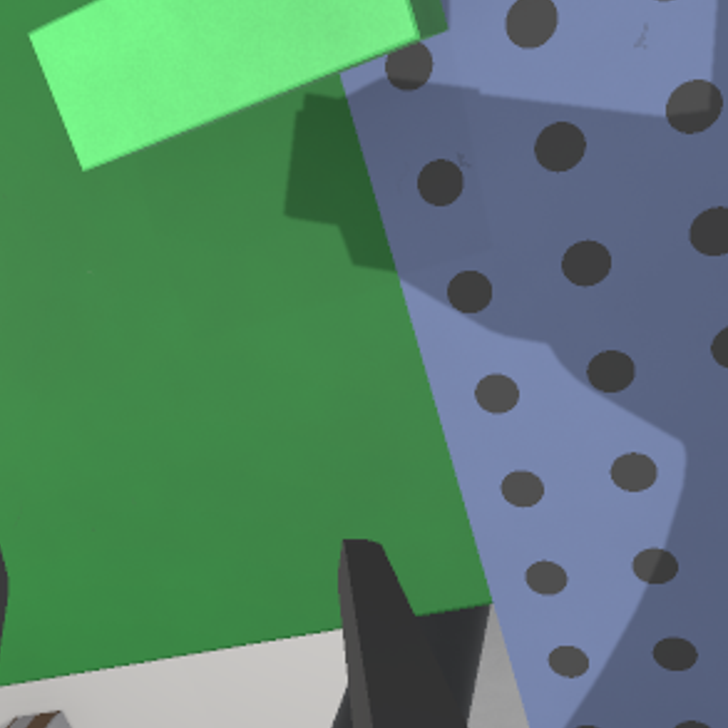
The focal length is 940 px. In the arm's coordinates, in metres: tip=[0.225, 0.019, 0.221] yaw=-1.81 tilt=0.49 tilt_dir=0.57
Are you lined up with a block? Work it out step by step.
Block: at (244, 18)
Spot straight below the gripper: (402, 260)
Offset right in the image ≈ -0.027 m
Offset up in the image ≈ 0.052 m
Image right, in the arm's axes = (cos(yaw), sin(yaw)) = (cos(-1.81), sin(-1.81)) = (-0.237, -0.972)
Image up, in the arm's axes = (-sin(yaw), cos(yaw)) = (0.972, -0.237)
Move = offset right × image right + offset up × image up = -0.027 × (-0.237, -0.972) + 0.052 × (0.972, -0.237) = (0.057, 0.014) m
New position = tip + move = (0.225, 0.019) + (0.057, 0.014) = (0.282, 0.033) m
Length of the move = √(0.057² + 0.014²) = 0.059 m
Lined up (within 0.02 m)? 0.059 ≥ 0.02, so no
